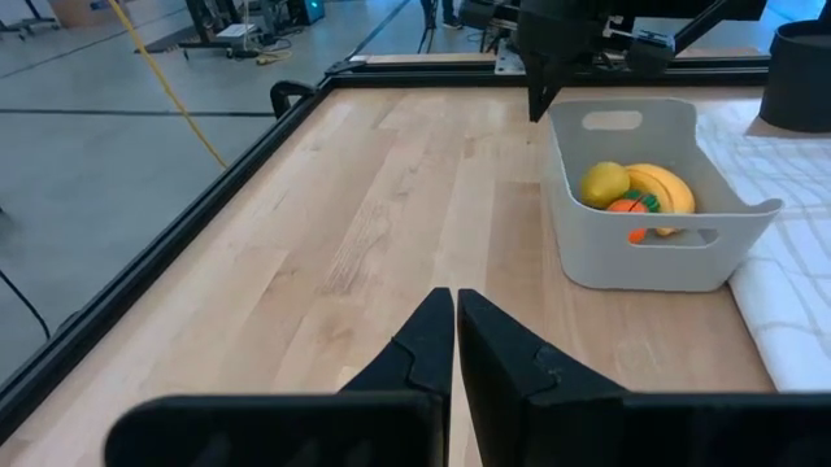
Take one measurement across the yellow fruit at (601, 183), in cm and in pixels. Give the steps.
Actual span ~ 3.7 cm
Opposite edges: (591, 169), (615, 200)
Apparent span = sqrt((615 - 591)**2 + (200 - 169)**2) = 39 px
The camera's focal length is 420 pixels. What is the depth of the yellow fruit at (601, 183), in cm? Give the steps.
Depth = focal length * actual span / apparent span = 420 * 3.7 / 39 = 39.8 cm
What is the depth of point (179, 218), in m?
0.450
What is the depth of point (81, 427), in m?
0.287
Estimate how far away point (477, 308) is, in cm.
9.3
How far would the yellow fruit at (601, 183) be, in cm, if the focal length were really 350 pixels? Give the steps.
Depth = focal length * actual span / apparent span = 350 * 3.7 / 39 = 33.2 cm
